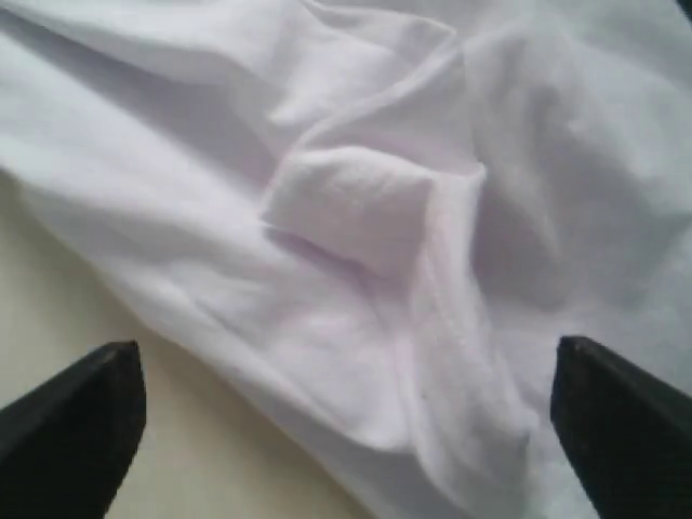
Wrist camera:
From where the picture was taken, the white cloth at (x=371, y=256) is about 0.180 metres away.
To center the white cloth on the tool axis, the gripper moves 0.008 metres to the right and 0.002 metres up.
